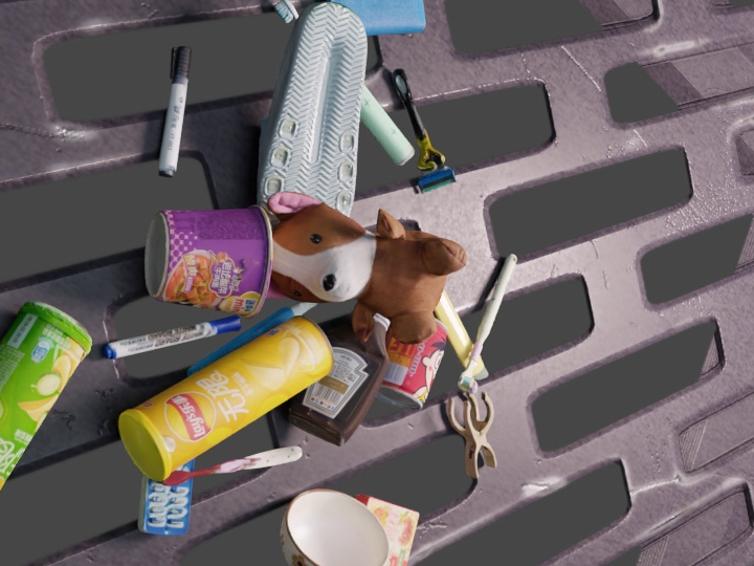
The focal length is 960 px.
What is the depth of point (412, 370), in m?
1.016
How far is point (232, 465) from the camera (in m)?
0.942
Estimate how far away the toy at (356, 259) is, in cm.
94.4
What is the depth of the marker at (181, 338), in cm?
93.4
